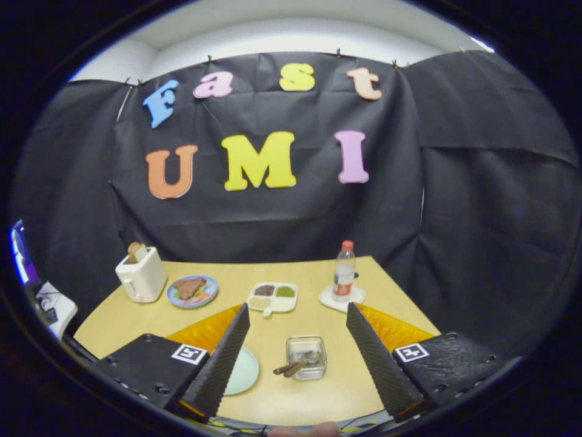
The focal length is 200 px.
<question>Please compare the point at 322,156 and the point at 313,291 and say which is nearer to the camera.</question>
<answer>the point at 313,291</answer>
<question>Depth of the white coaster from the viewer?</question>
<answer>553 mm</answer>
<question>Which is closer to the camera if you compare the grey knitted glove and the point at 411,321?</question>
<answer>I can't spot any grey knitted glove.</answer>
